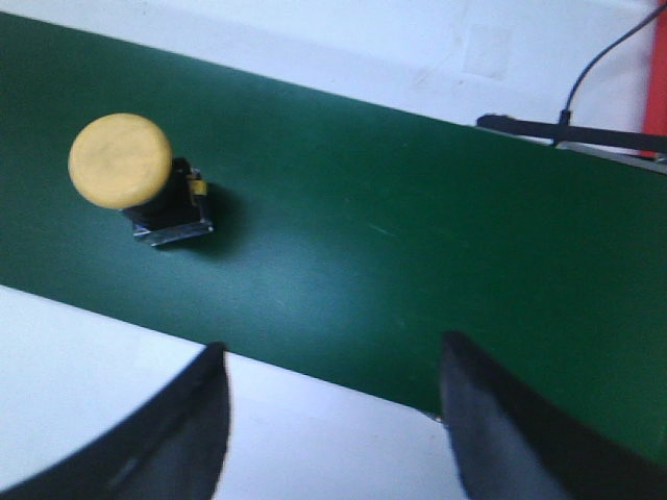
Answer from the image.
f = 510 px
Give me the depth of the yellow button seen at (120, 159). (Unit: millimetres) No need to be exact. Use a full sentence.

The distance from the camera to the yellow button seen at (120, 159) is 190 millimeters.

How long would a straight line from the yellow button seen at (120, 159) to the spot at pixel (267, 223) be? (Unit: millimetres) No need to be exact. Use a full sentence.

As the crow flies, the yellow button seen at (120, 159) to the spot at pixel (267, 223) is 89 millimeters.

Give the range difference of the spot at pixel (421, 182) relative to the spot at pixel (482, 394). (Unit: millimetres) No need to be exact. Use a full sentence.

Along the optical axis, the spot at pixel (421, 182) is offset behind the spot at pixel (482, 394) by 181 millimeters.

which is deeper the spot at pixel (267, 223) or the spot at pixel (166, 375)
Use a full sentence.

Between the spot at pixel (267, 223) and the spot at pixel (166, 375), the greater distance from the camera belongs to the spot at pixel (166, 375).

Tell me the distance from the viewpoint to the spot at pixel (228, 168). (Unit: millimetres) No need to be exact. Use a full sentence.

The depth of the spot at pixel (228, 168) is 271 millimeters.

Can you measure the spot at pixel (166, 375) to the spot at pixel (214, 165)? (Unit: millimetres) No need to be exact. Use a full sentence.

The actual distance between the spot at pixel (166, 375) and the spot at pixel (214, 165) is close to 133 millimeters.

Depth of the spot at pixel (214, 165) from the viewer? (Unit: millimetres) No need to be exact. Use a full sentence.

The estimated depth of the spot at pixel (214, 165) from the camera is 272 millimeters.

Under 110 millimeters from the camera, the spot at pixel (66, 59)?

no

